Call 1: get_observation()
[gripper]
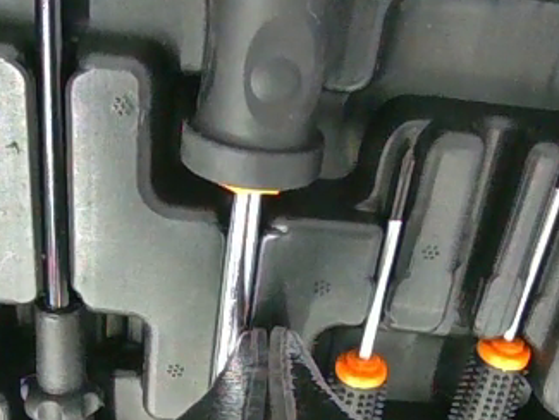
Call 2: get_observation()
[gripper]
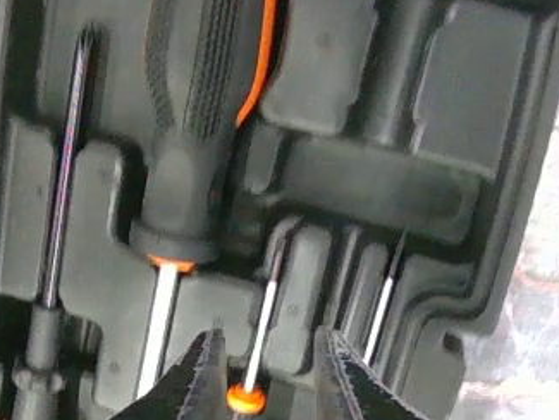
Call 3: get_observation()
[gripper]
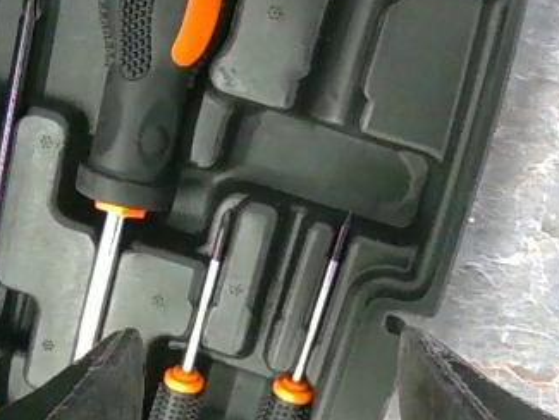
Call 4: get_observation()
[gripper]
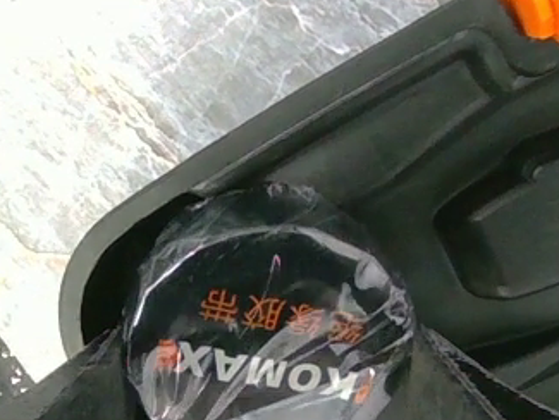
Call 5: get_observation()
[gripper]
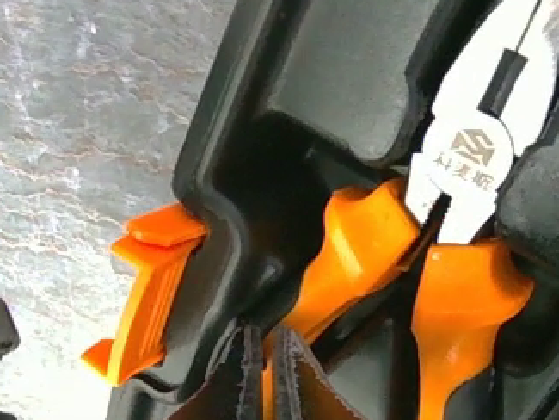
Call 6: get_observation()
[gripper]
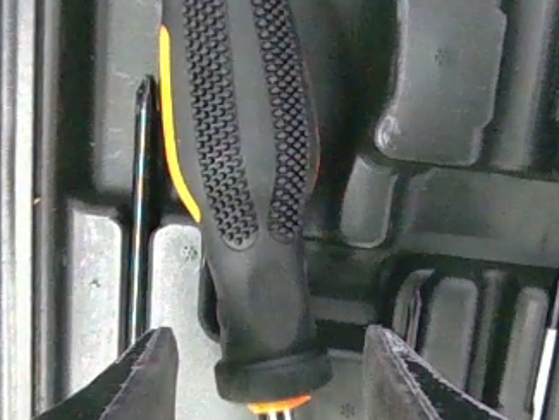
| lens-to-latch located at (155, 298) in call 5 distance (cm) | 14.3 |
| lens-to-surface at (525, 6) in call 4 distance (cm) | 11.6 |
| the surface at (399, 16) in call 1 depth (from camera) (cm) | 13.7 |
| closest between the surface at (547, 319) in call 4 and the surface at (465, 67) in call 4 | surface at (465, 67) in call 4 |
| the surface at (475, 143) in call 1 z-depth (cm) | 13.4 |
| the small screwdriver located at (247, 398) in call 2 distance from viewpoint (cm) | 21.1 |
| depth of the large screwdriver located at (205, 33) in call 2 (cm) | 18.2 |
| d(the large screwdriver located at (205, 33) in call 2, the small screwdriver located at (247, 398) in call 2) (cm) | 10.1 |
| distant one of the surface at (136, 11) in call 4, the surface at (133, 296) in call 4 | surface at (136, 11) in call 4 |
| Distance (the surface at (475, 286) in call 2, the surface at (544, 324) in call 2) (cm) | 3.8 |
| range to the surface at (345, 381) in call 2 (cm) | 11.0 |
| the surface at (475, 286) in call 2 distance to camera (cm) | 18.8 |
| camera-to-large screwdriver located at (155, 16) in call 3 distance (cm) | 18.3 |
